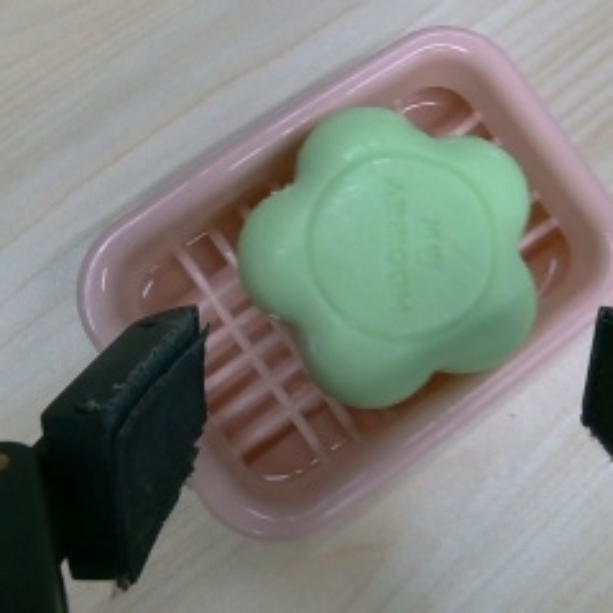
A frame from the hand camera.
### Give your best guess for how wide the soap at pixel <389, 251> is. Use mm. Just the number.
61

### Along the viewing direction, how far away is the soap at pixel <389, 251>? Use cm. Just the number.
11.2

